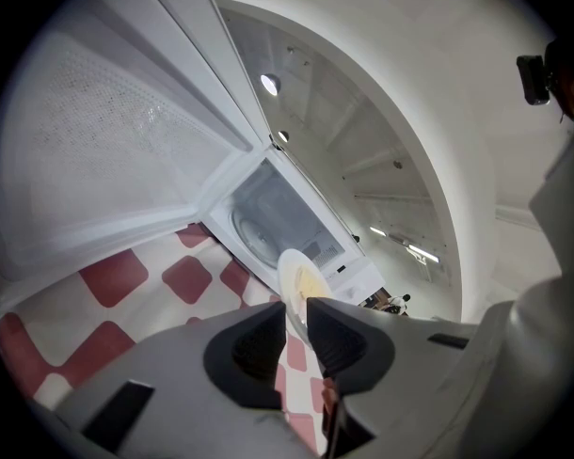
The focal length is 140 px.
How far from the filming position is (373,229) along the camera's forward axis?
16.161 feet

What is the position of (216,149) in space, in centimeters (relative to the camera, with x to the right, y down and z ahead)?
(-9.8, -11.1, 17.0)

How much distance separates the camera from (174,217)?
19.9cm

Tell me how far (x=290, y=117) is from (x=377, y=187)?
3776 mm

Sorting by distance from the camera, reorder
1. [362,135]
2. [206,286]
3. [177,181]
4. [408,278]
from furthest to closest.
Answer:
[408,278]
[362,135]
[206,286]
[177,181]

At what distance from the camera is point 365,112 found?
2090mm

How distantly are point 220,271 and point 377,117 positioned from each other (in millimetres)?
3337

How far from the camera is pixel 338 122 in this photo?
2987mm

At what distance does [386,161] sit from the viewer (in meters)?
2.644

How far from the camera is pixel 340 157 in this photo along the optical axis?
4160 mm

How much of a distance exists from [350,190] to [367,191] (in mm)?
734

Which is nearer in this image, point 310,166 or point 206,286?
point 206,286

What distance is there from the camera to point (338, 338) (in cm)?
6.9

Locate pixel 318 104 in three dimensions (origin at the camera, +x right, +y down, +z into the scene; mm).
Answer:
(799, -3283, 2952)

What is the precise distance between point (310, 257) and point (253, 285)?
0.617 ft

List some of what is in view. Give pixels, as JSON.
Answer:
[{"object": "plate", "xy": [298, 276]}]

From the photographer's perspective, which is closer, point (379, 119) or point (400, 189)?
point (379, 119)

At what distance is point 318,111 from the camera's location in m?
3.174
